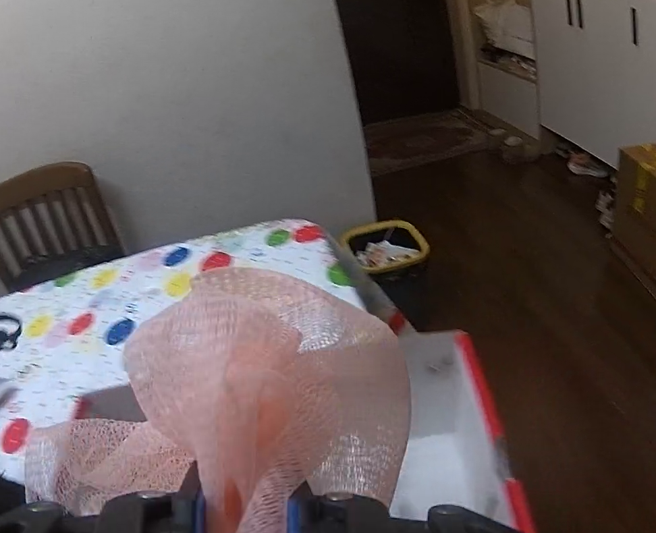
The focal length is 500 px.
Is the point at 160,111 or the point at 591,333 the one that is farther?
the point at 591,333

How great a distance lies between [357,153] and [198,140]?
44.4cm

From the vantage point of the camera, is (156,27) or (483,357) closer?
(156,27)

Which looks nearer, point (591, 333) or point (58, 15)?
point (58, 15)

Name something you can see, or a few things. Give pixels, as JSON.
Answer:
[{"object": "pink mesh pouf", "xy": [272, 382]}]

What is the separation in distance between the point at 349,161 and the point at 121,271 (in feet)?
2.949

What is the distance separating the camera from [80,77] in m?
1.110

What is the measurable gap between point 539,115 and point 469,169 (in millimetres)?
497

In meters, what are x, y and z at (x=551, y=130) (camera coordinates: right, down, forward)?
(1.133, -0.715, 2.302)

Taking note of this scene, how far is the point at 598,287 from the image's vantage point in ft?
5.199

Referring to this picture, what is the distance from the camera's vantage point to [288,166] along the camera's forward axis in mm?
1395

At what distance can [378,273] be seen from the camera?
54.85 inches

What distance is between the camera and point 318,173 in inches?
56.22

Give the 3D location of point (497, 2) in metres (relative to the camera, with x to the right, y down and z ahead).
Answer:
(1.013, -1.548, 2.508)

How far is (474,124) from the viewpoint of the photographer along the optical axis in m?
2.818

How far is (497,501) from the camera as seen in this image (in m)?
0.236

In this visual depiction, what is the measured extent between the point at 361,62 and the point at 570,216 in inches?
57.68

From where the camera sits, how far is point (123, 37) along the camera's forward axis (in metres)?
1.094
